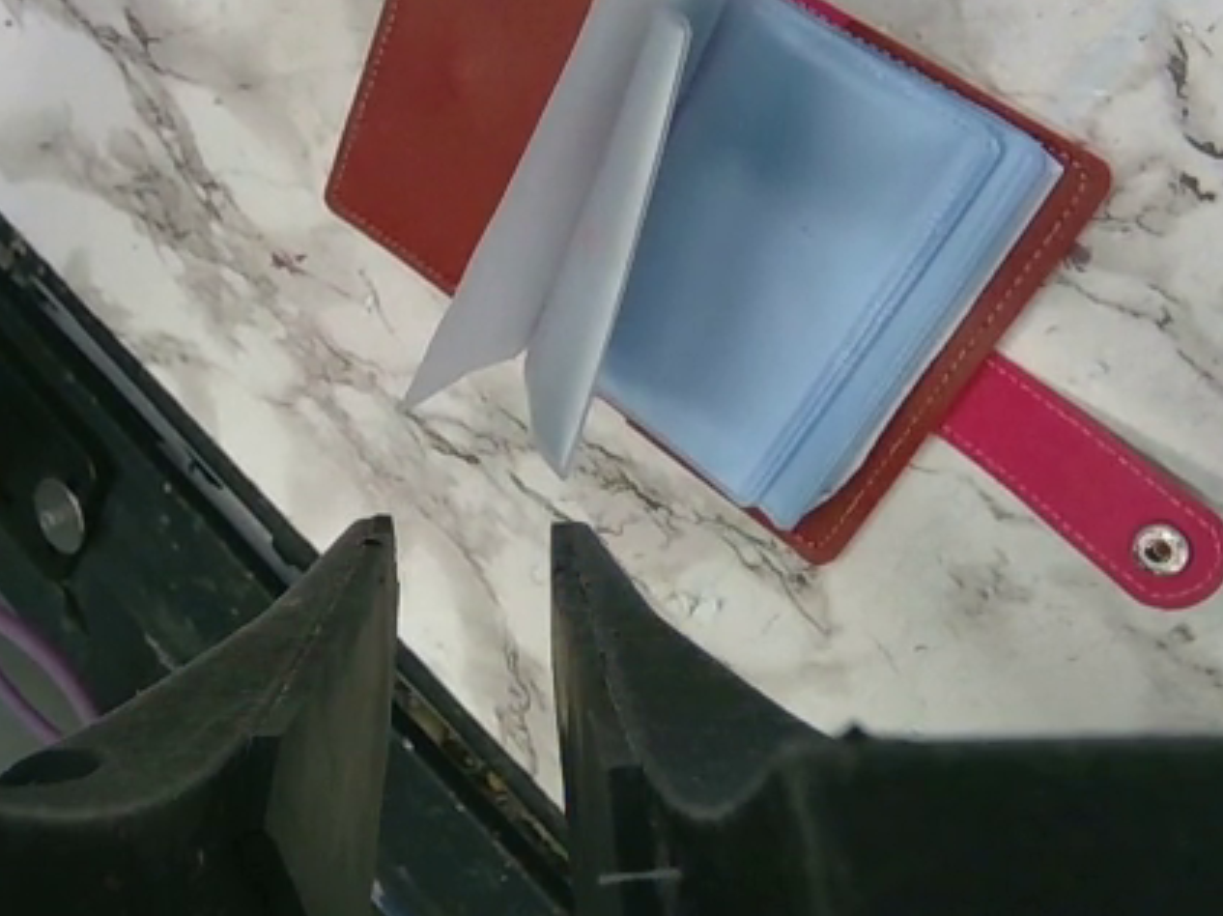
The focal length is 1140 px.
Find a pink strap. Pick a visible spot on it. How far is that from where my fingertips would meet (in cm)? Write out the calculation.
Where the fingertips would meet: pixel (471, 543), depth ≈ 14.9 cm
Pink strap: pixel (1123, 508), depth ≈ 21.1 cm
Ahead = object depth − fingertip depth = 21.1 − 14.9 = 6.2 cm
Right of the fingertips ≈ 11.9 cm
Down from the fingertips ≈ 0.2 cm
Distance = √(ahead² + right² + down²) = √(6.2² + 11.9² + 0.2²) = 13.4 cm
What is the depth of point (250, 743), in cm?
7.7
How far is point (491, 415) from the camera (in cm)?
30.6
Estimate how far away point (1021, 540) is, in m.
0.232
